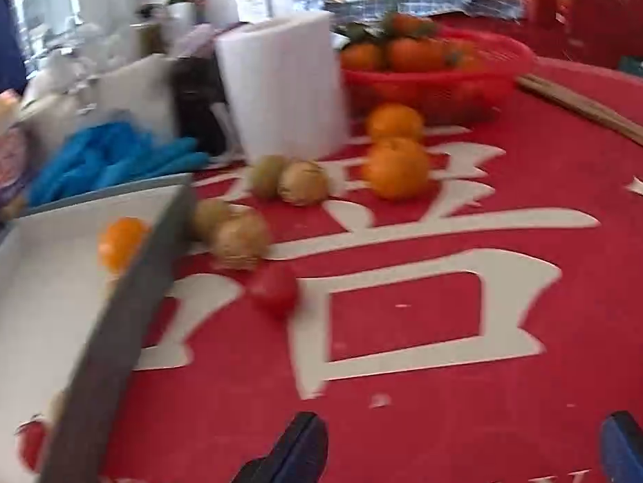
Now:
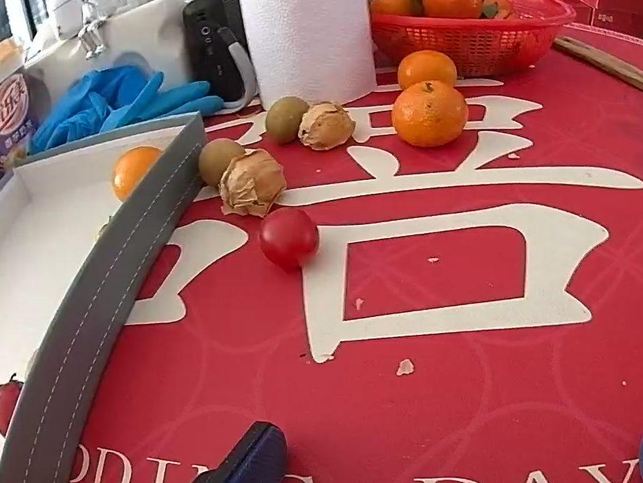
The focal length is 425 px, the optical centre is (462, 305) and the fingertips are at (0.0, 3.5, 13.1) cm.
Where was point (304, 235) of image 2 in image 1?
[289, 287]
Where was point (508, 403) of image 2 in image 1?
[469, 428]
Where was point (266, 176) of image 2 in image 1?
[252, 235]
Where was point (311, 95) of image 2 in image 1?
[290, 152]
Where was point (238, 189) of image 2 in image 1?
[227, 247]
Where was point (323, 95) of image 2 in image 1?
[301, 151]
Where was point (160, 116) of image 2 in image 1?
[152, 174]
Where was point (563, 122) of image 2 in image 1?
[524, 165]
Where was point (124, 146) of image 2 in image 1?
[121, 201]
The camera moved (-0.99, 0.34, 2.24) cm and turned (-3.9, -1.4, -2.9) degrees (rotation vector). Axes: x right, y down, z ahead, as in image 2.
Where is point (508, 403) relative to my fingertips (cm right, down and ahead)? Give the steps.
Same point in image 1: (469, 428)
Lens distortion: small
Corrected for the turn = (469, 428) rotated by (3.9, 1.4, 2.9) degrees = (474, 398)
Parallax in x = 474 - 508 = -34 px
Pixels from centre = 474 - 462 = 12 px
Depth = (focal length * move right - pixels from centre * move ahead) / parallax = (425 * (-0.99) - 12 * 2.24) / (-34) = (-420.75 - 26.88) / (-34) = -447.63 / (-34) = 13.2 cm
Right of the camera = (x - centre x) * depth / focal length = (508 - 462) * 13.2 / 425 = 1.4 cm
Down from the camera = (y - centre y) * depth / focal length = (403 - 305) * 13.2 / 425 = 3.0 cm
Offset = (right, down, depth) - fingertips = (1.4, 3.0, 13.2) - (0.0, 3.5, 13.1) = (1.4, -0.5, 0.1) cm
Is that point where the fingertips would close? yes
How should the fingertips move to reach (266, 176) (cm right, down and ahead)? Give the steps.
Same point in image 1: (252, 235)
Lens distortion: too large to triangulate
Depth ≈ 16.3 cm
Right of the camera ≈ -8.4 cm
Down from the camera ≈ -5.5 cm
Offset = (right, down, depth) - fingertips = (-8.4, -5.5, 16.3) - (0.0, 3.5, 13.1) = (-8.4, -9.0, 3.2) cm
Is that point where the fingertips would close? no
